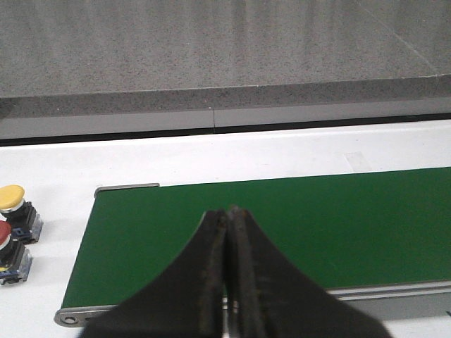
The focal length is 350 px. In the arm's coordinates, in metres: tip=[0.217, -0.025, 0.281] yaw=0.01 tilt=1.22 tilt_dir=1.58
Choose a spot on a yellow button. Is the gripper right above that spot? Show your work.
Yellow button: pixel (12, 197)
Going straight down, the gripper lands: below the image
Offset right in the image ≈ -0.246 m
Offset up in the image ≈ 0.215 m
Image right, in the arm's axes = (cos(yaw), sin(yaw)) = (cos(0.01), sin(0.01)) = (1.000, 0.010)
Image up, in the arm's axes = (-sin(yaw), cos(yaw)) = (-0.010, 1.000)
Move = offset right · image right + offset up · image up = -0.246 · (1.000, 0.010) + 0.215 · (-0.010, 1.000) = (-0.248, 0.213) m
Goal = tip + move = (0.217, -0.025) + (-0.248, 0.213) = (-0.031, 0.188) m
Distance to move = √((-0.248)² + 0.213²) = 0.327 m
Lined up (within 0.02 m)? 0.327 ≥ 0.02, so no
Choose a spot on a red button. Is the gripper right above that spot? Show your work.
Red button: pixel (3, 236)
Going straight down, the gripper lands: below the image
Offset right in the image ≈ -0.229 m
Offset up in the image ≈ 0.159 m
Image right, in the arm's axes = (cos(yaw), sin(yaw)) = (cos(0.01), sin(0.01)) = (1.000, 0.010)
Image up, in the arm's axes = (-sin(yaw), cos(yaw)) = (-0.010, 1.000)
Move = offset right · image right + offset up · image up = -0.229 · (1.000, 0.010) + 0.159 · (-0.010, 1.000) = (-0.231, 0.157) m
Goal = tip + move = (0.217, -0.025) + (-0.231, 0.157) = (-0.014, 0.132) m
Distance to move = √((-0.231)² + 0.157²) = 0.279 m
Lined up (within 0.02 m)? 0.279 ≥ 0.02, so no
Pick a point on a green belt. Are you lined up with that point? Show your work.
Green belt: pixel (317, 224)
Going straight down, the gripper lands: below the image
Offset right in the image ≈ 0.106 m
Offset up in the image ≈ 0.171 m
Image right, in the arm's axes = (cos(yaw), sin(yaw)) = (cos(0.01), sin(0.01)) = (1.000, 0.010)
Image up, in the arm's axes = (-sin(yaw), cos(yaw)) = (-0.010, 1.000)
Move = offset right · image right + offset up · image up = 0.106 · (1.000, 0.010) + 0.171 · (-0.010, 1.000) = (0.104, 0.172) m
Goal = tip + move = (0.217, -0.025) + (0.104, 0.172) = (0.321, 0.147) m
Distance to move = √(0.104² + 0.172²) = 0.201 m
Lined up (within 0.02 m)? 0.201 ≥ 0.02, so no
